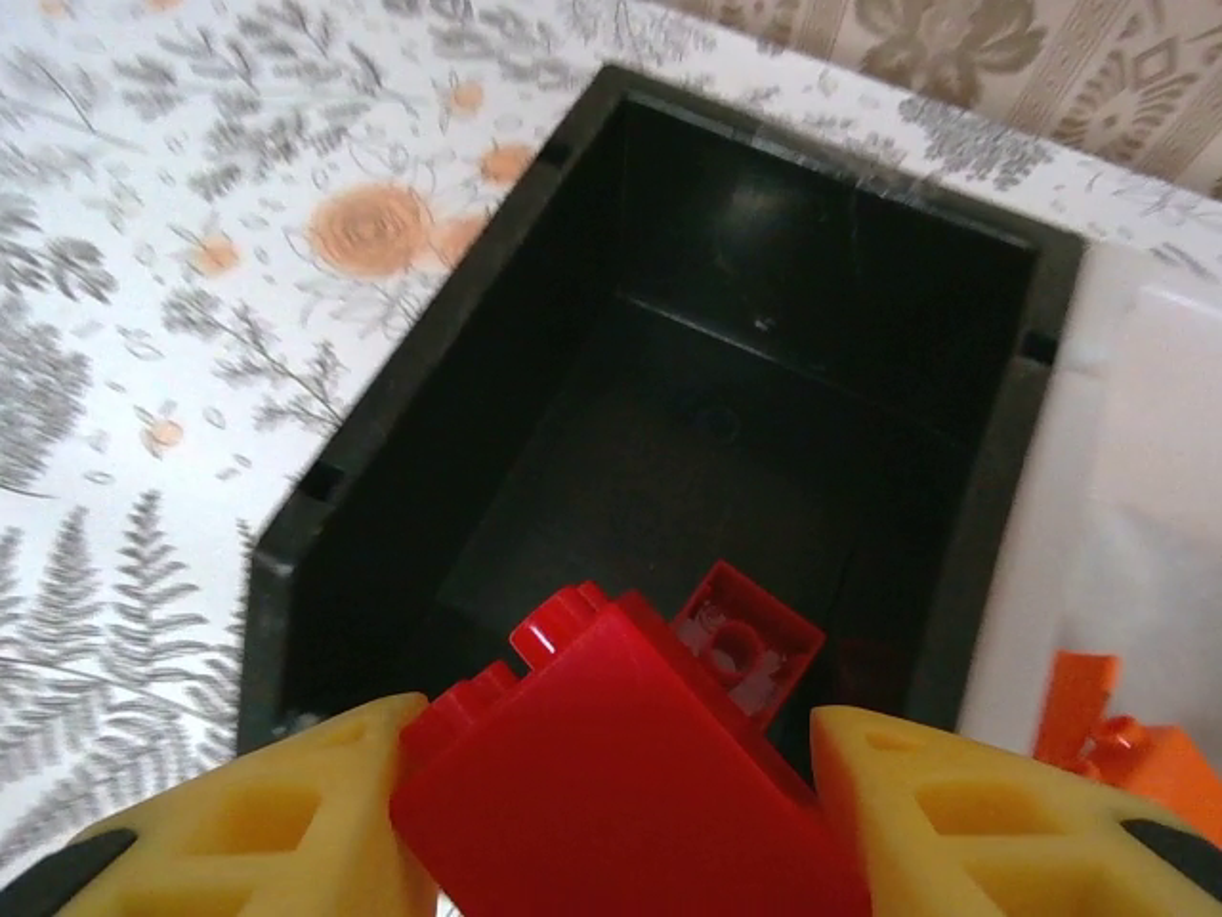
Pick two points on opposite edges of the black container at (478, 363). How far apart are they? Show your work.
True size ≈ 11.9 cm
Edges: (366, 392), (994, 563)
Size in pixels = sqrt((994 - 366)^2 + (563 - 392)^2) = 651 px
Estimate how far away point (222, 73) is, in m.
0.285
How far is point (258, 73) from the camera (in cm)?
28.5
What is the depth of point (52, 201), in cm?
25.6
